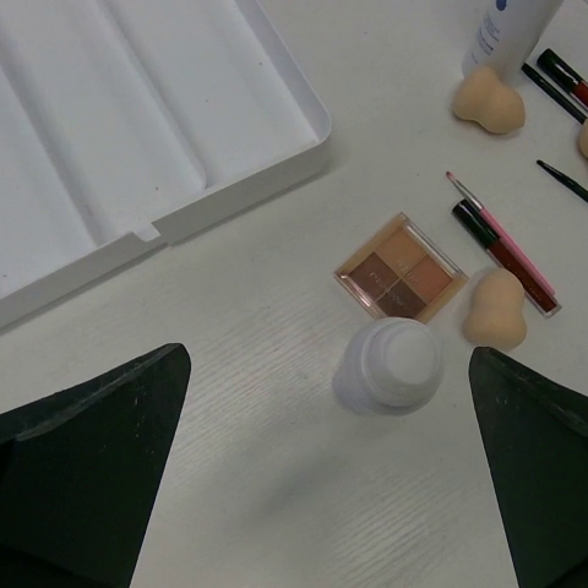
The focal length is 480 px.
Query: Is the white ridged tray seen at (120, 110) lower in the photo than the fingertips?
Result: No.
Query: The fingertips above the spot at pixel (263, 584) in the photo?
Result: Yes.
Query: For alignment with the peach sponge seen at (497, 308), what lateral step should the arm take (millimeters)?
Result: Maybe 101 millimeters to the right.
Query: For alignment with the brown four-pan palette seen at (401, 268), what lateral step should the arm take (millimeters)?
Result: Maybe 42 millimeters to the right.
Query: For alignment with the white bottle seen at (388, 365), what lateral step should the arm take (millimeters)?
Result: Maybe 20 millimeters to the right.
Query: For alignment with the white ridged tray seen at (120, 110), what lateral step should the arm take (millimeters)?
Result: Maybe 158 millimeters to the left.
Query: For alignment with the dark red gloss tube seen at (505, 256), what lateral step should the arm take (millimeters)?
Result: Maybe 117 millimeters to the right.
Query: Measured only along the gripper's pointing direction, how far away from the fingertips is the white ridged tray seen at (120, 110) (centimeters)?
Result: Around 24.0 centimeters forward.
